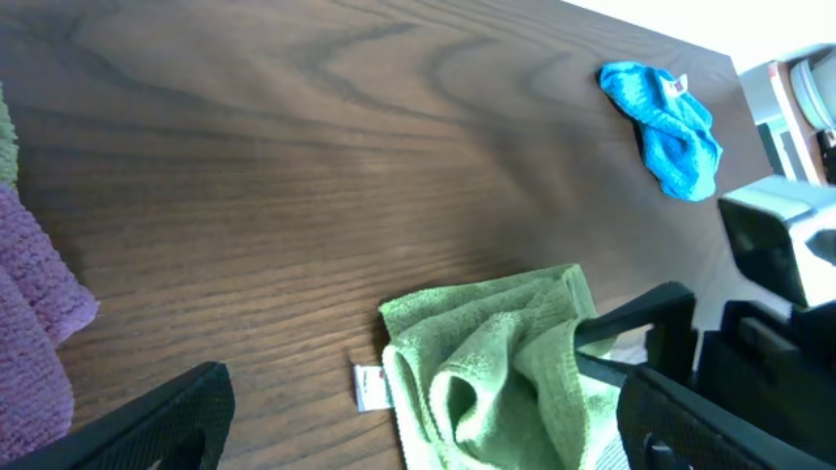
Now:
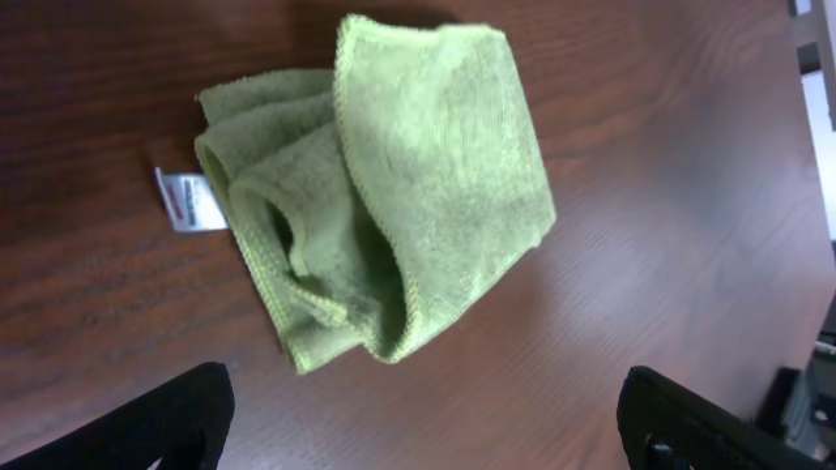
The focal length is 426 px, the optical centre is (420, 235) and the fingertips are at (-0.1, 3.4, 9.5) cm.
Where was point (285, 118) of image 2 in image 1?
[443, 328]
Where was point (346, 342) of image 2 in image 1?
out of view
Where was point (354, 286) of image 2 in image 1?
[485, 450]
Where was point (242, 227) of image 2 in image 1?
[418, 408]
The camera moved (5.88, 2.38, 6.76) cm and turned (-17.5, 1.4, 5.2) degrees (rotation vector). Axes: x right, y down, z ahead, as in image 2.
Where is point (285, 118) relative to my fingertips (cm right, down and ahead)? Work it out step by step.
In image 1: (443, 328)
Lens distortion: small
With the camera's turn undone = (443, 328) rotated by (17.5, -1.4, -5.2) degrees = (434, 195)
Parallax in x = 434 - 285 = 149 px
Pixels from centre = 434 - 420 = 14 px
Depth = (focal length * move right - pixels from centre * move ahead) / parallax = (426 * 5.88 - 14 * 6.76) / 149 = (2504.88 - 94.64) / 149 = 2410.24 / 149 = 16.2 cm
Right of the camera = (x - centre x) * depth / focal length = (285 - 420) * 16.2 / 426 = -5.1 cm
Down from the camera = (y - centre y) * depth / focal length = (118 - 235) * 16.2 / 426 = -4.4 cm
From the fingertips = (right, down, depth) - fingertips = (-5.1, -4.4, 16.2) - (-0.1, 3.4, 9.5) = (-5.0, -7.8, 6.7) cm
Is that point where the fingertips would close? no
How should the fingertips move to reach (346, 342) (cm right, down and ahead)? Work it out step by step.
In image 1: out of view, so can't triangulate
Depth by eye ~ 17.9 cm
Right of the camera = (x - centre x) * depth / focal length = (346 - 420) * 17.9 / 426 = -3.1 cm
Down from the camera = (y - centre y) * depth / focal length = (342 - 235) * 17.9 / 426 = 4.5 cm
From the fingertips = (right, down, depth) - fingertips = (-3.1, 4.5, 17.9) - (-0.1, 3.4, 9.5) = (-3.0, 1.1, 8.4) cm
Is that point where the fingertips would close? no
